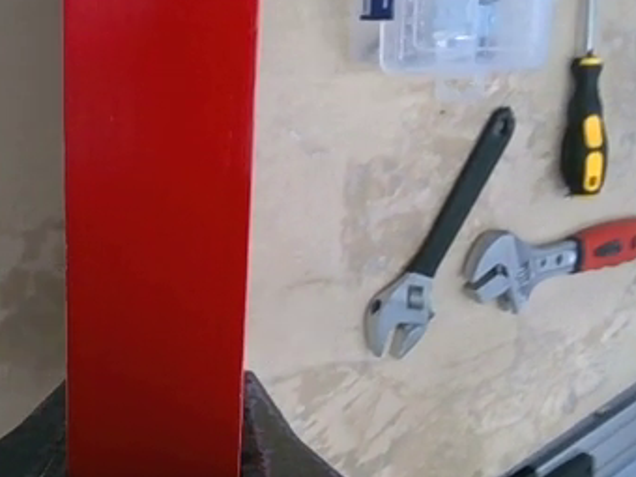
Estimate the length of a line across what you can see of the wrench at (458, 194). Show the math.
Real size ~ 19.0 cm
Edges: (378, 356), (503, 106)
Size in pixels = sqrt((503 - 378)**2 + (356 - 106)**2) = 280 px
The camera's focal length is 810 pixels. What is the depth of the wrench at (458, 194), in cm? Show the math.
Depth = focal length * real size / size in pixels = 810 * 19.0 / 280 = 55.0 cm
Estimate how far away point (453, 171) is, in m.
0.54
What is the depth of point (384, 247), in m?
0.51
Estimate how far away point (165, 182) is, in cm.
8.8
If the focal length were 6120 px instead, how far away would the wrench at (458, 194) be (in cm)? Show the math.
Depth = focal length * real size / size in pixels = 6120 * 19.0 / 280 = 415.3 cm
